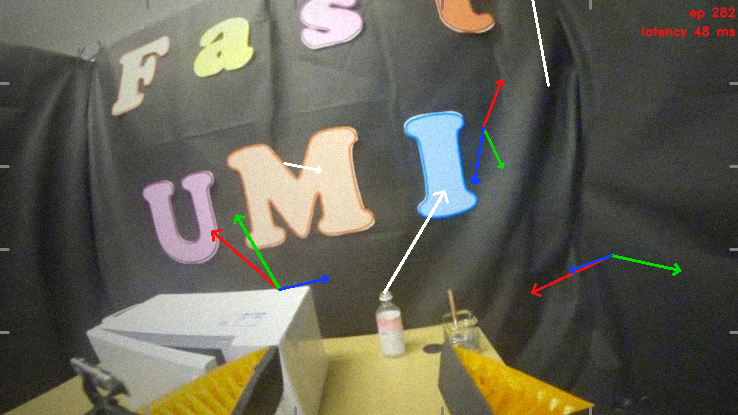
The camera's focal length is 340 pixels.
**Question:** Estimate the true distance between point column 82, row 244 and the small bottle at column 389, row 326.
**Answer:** 113.4 cm.

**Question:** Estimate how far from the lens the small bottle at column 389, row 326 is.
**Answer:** 77.2 cm.

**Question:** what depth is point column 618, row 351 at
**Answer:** 62.7 cm.

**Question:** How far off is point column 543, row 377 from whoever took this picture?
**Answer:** 83.8 cm.

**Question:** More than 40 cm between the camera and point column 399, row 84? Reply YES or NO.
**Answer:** YES.

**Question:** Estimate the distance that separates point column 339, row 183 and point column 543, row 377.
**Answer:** 94.8 cm.

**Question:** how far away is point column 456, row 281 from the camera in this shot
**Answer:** 88.1 cm.

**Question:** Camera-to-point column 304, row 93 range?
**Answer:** 87.9 cm.

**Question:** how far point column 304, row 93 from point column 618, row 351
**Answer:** 119.9 cm.

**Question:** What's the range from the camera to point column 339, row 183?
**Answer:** 88.4 cm.

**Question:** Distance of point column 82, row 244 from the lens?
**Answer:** 88.7 cm.

